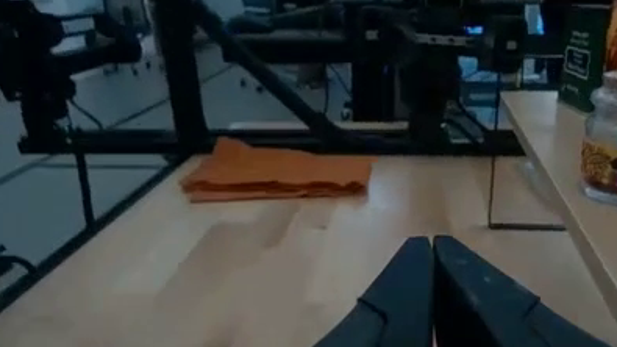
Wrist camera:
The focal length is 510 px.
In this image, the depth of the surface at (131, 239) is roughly 557 mm.
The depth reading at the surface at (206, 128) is 824 mm.
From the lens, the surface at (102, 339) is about 405 mm away.
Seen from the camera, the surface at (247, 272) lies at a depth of 478 mm.
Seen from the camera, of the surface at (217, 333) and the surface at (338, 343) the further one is the surface at (217, 333).
